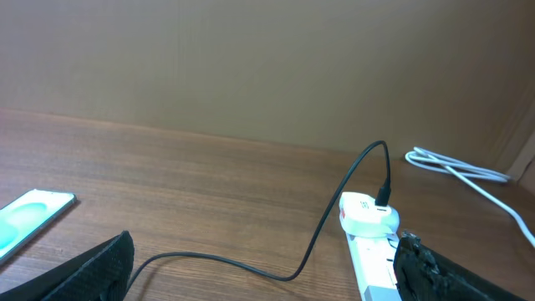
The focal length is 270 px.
From the fingertips, the distance to the phone at <28, 213> comes to 38.6 cm.
Projected onto the approach axis, the distance from the fingertips to the white adapter at <370, 221> comes to 19.5 cm.
Centering the tool tip on the white adapter at <370, 221> calls for a sideways translation of 12.9 cm to the right.
